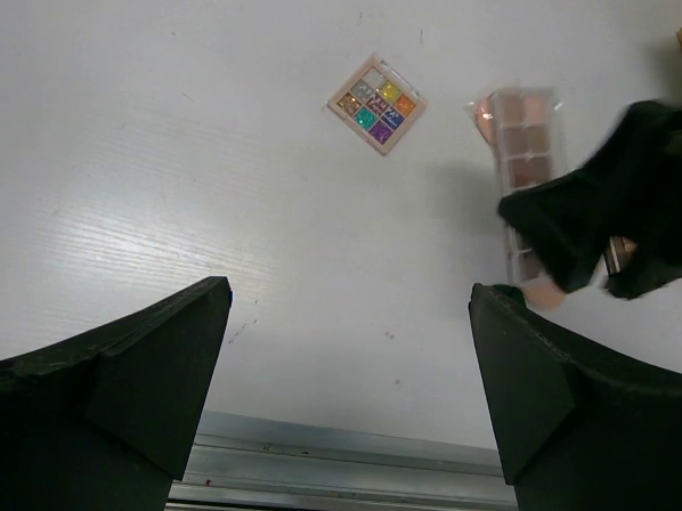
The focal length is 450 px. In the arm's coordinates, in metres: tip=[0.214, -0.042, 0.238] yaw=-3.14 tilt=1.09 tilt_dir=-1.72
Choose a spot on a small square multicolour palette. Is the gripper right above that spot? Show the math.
Small square multicolour palette: pixel (379, 105)
Where the gripper would land: (276, 310)
Offset right in the picture ≈ 0.085 m
Offset up in the picture ≈ 0.192 m
Picture right, in the arm's axes = (cos(yaw), sin(yaw)) = (cos(-3.14), sin(-3.14)) = (-1.000, -0.002)
Picture up, in the arm's axes = (-sin(yaw), cos(yaw)) = (0.002, -1.000)
Move = offset right × picture right + offset up × picture up = 0.085 × (-1.000, -0.002) + 0.192 × (0.002, -1.000) = (-0.085, -0.192) m
Goal = tip + move = (0.214, -0.042) + (-0.085, -0.192) = (0.129, -0.234) m
Length of the move = √((-0.085)² + (-0.192)²) = 0.210 m
Lined up (within 0.02 m)? 0.210 ≥ 0.02, so no
